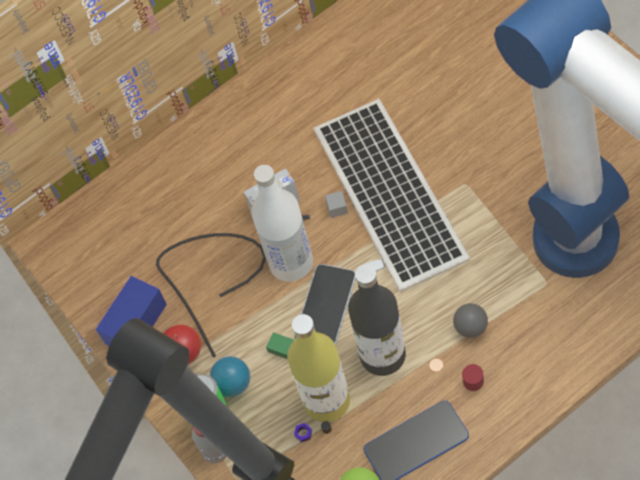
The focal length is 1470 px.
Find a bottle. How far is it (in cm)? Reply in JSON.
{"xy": [376, 324], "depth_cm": 221.2}
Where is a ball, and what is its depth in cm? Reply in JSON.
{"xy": [470, 320], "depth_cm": 234.9}
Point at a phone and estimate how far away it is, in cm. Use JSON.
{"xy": [416, 442], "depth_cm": 231.6}
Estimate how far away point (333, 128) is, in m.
2.59
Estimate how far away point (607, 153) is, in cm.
252.2
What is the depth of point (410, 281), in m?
2.44
